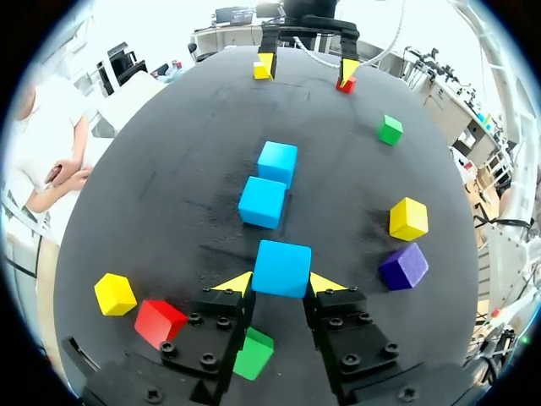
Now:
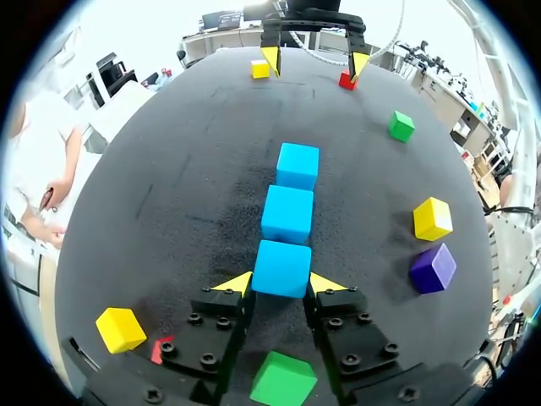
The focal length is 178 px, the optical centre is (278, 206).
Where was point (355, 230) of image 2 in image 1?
[327, 222]
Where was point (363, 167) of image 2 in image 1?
[344, 167]
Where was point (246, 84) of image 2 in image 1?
[246, 84]
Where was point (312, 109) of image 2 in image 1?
[304, 111]
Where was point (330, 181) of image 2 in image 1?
[309, 177]
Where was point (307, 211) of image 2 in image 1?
[279, 200]
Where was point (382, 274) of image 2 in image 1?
[351, 265]
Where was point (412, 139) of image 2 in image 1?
[400, 143]
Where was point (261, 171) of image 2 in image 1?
[249, 165]
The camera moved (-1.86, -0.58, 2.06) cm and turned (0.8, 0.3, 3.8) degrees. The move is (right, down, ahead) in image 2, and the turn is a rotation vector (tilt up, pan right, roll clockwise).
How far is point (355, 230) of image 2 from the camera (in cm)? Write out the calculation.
In image 1: (327, 222)
Lens distortion: too large to triangulate
Depth ~ 13.8 cm
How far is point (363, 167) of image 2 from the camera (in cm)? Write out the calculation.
In image 1: (344, 167)
Lens distortion: too large to triangulate
Depth ~ 17.0 cm
